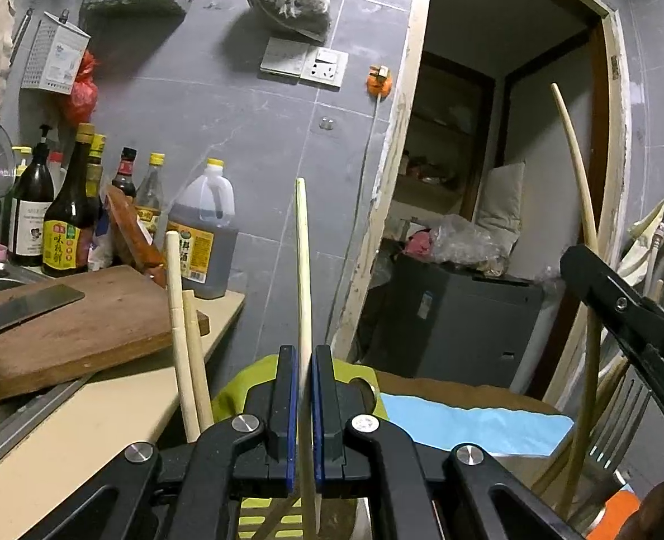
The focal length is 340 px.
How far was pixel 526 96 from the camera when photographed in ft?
4.903

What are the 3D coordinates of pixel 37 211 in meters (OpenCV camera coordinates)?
(-0.508, -0.104, 0.428)

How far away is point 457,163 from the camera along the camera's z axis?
1.954 meters

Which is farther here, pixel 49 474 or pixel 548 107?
pixel 548 107

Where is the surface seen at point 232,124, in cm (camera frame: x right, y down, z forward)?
(-19.5, -29.3, 62.7)

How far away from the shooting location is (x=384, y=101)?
0.650 metres

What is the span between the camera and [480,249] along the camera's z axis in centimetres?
121.2

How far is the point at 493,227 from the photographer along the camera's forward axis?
1.616 m

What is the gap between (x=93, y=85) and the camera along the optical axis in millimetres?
532

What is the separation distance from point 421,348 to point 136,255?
975 millimetres

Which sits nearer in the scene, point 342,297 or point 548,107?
point 342,297

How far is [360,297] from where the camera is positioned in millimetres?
727

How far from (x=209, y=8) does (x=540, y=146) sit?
151.0cm

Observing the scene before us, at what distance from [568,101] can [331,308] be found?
142.3cm

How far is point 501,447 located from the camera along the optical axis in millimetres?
318

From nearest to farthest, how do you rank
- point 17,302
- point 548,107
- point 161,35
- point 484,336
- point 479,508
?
point 479,508 < point 17,302 < point 161,35 < point 484,336 < point 548,107

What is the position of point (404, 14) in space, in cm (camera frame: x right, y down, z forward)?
(18.2, -58.0, 61.3)

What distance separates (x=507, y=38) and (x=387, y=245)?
4.624 feet

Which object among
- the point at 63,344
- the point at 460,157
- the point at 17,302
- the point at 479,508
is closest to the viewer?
the point at 479,508

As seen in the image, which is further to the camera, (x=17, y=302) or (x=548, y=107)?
(x=548, y=107)

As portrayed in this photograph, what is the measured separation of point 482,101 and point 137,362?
2.216m

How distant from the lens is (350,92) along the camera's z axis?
2.090ft

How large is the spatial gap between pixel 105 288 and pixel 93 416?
22.7 cm
